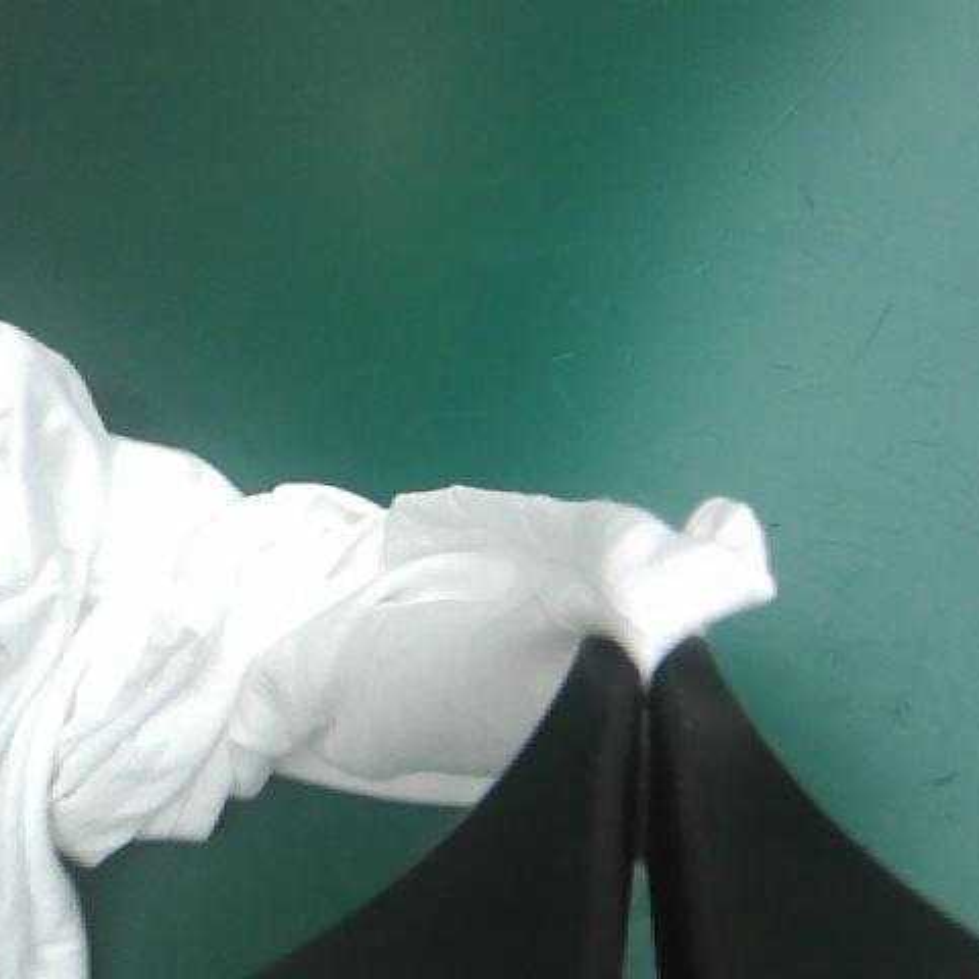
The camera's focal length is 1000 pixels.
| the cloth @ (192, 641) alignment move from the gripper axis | 131 millimetres to the left / 88 millimetres down |
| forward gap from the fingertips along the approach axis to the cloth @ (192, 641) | 156 millimetres |
